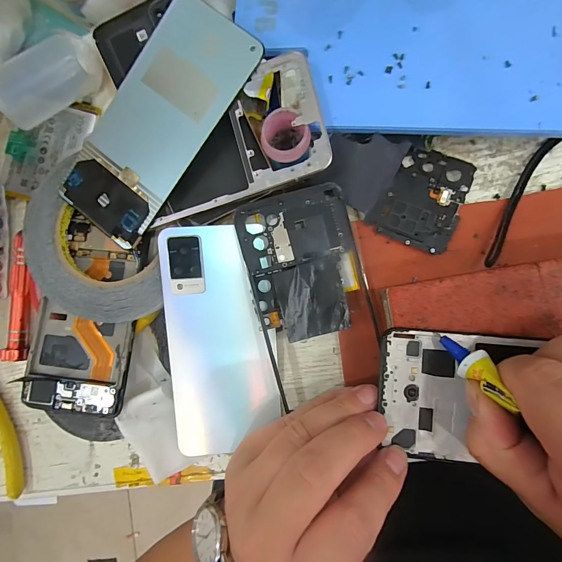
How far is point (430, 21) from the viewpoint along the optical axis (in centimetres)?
20.0

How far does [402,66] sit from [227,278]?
0.560ft

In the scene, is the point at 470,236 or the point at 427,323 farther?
the point at 470,236

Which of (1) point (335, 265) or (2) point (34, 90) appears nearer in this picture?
(1) point (335, 265)

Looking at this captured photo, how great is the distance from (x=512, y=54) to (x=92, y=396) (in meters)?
0.340

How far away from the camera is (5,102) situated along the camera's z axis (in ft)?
0.742

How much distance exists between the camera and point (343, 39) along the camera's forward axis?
8.14 inches

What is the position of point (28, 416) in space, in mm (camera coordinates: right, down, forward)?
(-198, 107, 248)

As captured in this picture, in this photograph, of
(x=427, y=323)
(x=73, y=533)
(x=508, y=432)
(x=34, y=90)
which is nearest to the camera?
(x=508, y=432)

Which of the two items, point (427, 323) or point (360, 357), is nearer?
point (427, 323)

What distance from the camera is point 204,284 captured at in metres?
0.210

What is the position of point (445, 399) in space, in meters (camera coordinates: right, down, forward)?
(0.091, 0.066, 0.171)

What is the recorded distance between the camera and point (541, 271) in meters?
0.173

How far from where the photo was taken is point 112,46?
0.749 ft

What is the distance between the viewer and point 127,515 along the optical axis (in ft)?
3.355

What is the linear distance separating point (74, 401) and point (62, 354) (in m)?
0.035

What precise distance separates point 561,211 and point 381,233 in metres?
0.113

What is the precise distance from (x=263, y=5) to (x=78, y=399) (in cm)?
28.8

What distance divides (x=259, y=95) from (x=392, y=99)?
0.085 metres

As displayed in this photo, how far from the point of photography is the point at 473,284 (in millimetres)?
178

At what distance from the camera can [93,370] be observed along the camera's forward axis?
21.7cm

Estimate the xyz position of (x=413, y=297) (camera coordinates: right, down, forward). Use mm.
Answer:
(77, 10, 182)

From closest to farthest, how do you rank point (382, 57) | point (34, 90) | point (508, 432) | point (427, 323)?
point (508, 432), point (427, 323), point (382, 57), point (34, 90)
